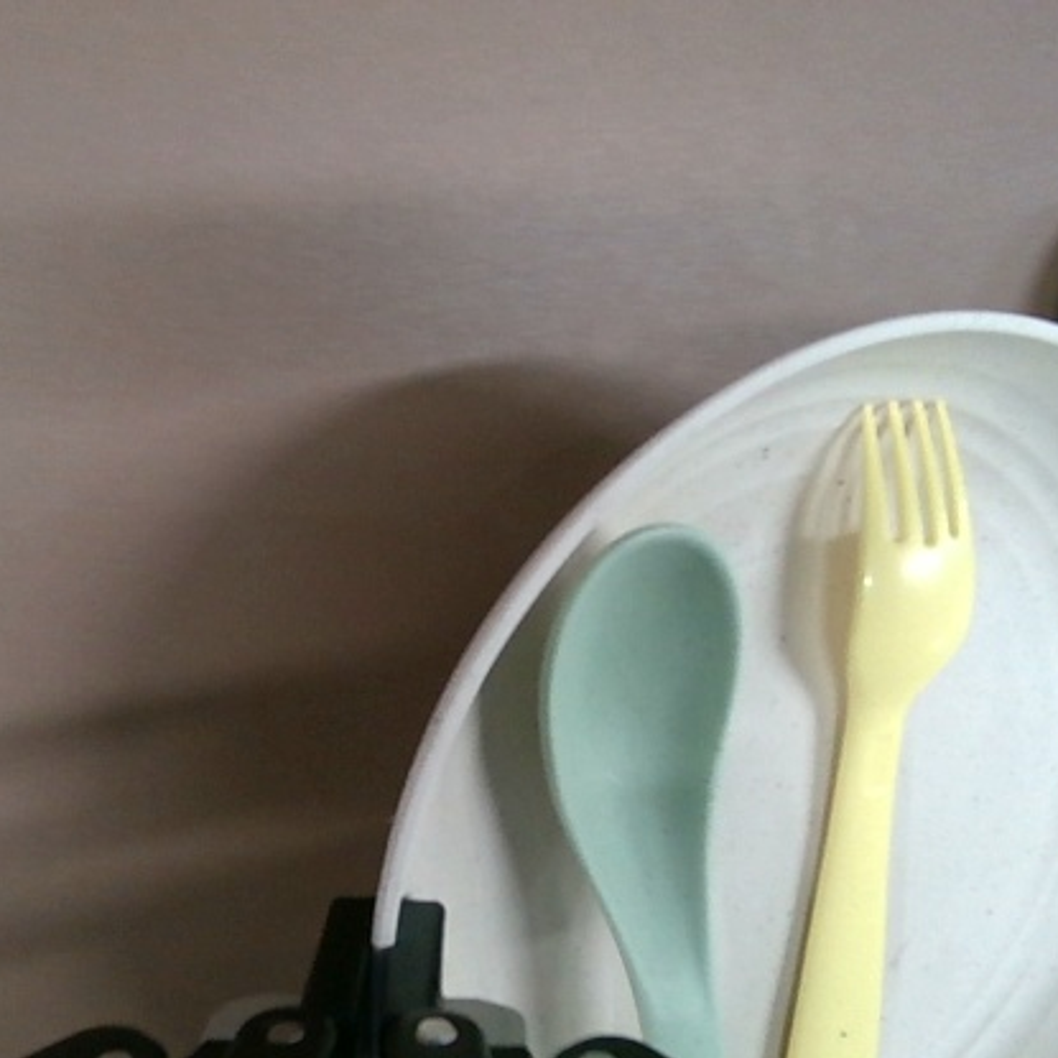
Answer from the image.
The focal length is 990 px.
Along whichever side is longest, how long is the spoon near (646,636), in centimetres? ~7.5 cm
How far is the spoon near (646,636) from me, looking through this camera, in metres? ~0.164 m
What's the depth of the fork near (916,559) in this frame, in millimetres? ~188 mm
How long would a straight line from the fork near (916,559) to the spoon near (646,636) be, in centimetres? ~6.3 cm
